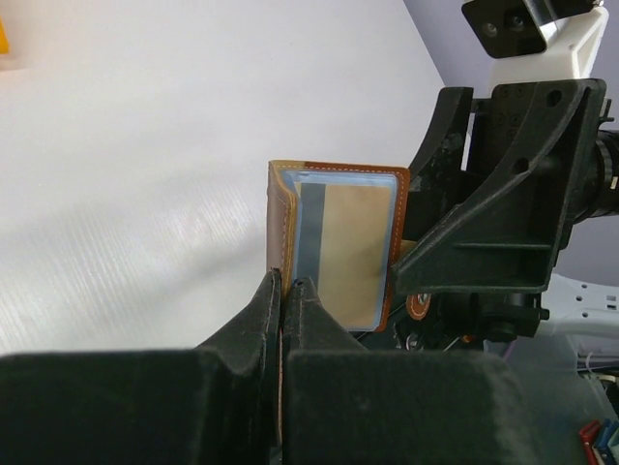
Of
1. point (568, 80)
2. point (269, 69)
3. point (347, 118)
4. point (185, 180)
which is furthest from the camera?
point (347, 118)

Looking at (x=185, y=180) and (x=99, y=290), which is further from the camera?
(x=185, y=180)

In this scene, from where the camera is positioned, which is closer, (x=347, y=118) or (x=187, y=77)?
(x=187, y=77)

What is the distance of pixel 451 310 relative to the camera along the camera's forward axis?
0.525 m

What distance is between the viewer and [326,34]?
59.3 centimetres

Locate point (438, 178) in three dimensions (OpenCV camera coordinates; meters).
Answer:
(0.077, -0.035, 0.229)

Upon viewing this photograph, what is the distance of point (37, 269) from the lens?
331 mm

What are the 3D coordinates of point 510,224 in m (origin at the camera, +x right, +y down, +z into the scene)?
(0.100, -0.007, 0.189)

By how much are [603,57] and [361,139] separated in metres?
0.376

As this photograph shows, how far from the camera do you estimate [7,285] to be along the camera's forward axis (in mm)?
317

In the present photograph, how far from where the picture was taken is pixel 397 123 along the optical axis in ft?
2.048

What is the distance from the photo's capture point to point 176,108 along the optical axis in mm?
435

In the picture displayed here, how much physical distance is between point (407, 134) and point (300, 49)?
21.9 centimetres

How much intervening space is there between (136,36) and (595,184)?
0.470 metres

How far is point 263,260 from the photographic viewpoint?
44.2 centimetres

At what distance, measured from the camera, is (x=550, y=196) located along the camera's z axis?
0.598 feet

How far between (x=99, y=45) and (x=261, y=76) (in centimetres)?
19.2

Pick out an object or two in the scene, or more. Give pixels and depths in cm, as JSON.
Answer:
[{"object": "card holder", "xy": [280, 223], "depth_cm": 13.5}, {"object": "gold card", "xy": [356, 252], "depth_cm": 18.0}]
